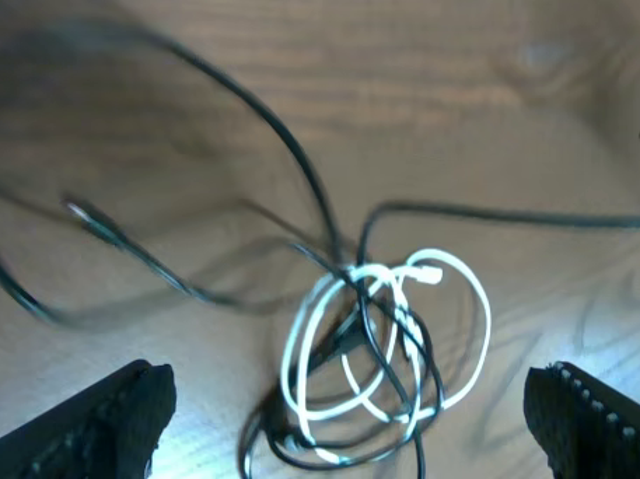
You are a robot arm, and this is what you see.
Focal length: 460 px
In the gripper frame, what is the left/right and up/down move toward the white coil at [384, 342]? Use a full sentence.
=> Aligning the claw with the white coil at [384, 342] in the tool frame takes 2.0 centimeters right and 11.7 centimeters down.
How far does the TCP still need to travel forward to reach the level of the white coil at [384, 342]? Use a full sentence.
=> Along the gripper's pointing direction, the white coil at [384, 342] lies ahead of the fingertips by 15.2 centimeters.
